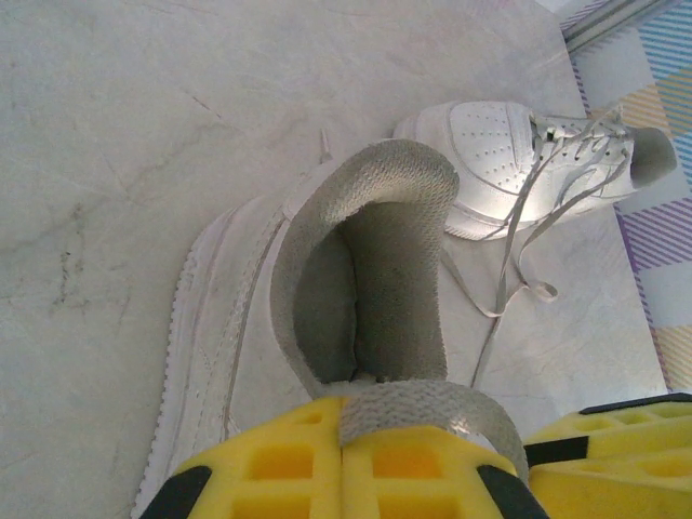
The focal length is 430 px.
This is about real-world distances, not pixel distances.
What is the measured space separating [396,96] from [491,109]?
2.93 inches

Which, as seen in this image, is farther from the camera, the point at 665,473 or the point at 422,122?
the point at 422,122

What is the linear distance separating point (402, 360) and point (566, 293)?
1.154 ft

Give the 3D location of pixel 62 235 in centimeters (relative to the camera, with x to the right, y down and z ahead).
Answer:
(-11.2, -1.0, 17.0)

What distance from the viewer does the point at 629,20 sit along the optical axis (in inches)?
24.37

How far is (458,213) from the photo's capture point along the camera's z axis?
30.9 centimetres

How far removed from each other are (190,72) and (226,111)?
0.086ft

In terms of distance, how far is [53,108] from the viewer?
0.179 m

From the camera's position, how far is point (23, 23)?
0.588 feet

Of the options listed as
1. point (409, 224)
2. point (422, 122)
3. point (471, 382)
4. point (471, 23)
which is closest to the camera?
point (409, 224)

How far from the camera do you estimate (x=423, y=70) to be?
36.7cm

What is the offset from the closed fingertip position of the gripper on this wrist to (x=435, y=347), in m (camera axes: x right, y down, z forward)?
(0.033, -0.004, 0.059)

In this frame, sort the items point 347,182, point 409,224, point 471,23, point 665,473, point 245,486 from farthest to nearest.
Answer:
1. point 471,23
2. point 409,224
3. point 347,182
4. point 665,473
5. point 245,486

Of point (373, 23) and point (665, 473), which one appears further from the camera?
point (373, 23)

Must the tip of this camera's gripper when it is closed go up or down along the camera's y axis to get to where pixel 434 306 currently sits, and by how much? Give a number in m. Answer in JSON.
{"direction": "up", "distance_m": 0.018}

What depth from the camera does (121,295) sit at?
0.586 feet

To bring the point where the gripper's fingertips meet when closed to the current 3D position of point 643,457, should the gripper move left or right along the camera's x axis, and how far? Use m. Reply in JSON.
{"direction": "right", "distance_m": 0.072}

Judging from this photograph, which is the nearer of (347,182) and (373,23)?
(347,182)

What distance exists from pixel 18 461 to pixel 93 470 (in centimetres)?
2.4

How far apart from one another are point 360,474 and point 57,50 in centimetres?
21.6

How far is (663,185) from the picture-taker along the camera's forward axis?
0.609m

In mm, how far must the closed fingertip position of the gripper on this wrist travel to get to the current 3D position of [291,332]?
39

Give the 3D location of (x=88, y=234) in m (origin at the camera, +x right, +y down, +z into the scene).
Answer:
(-0.105, -0.011, 0.176)

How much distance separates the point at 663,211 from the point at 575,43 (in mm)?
294

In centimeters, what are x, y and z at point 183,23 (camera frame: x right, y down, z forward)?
(-8.5, -12.9, 22.8)

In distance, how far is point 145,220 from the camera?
0.630ft

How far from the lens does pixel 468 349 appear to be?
1.033 feet
